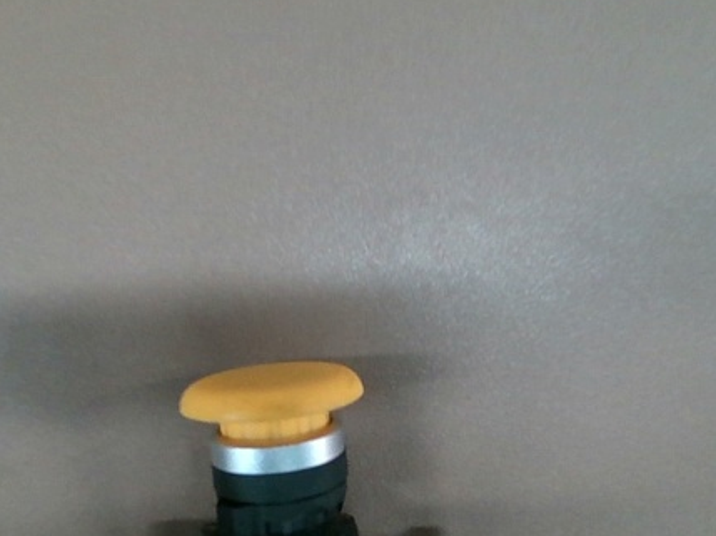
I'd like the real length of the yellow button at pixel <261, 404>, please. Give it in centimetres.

3.9

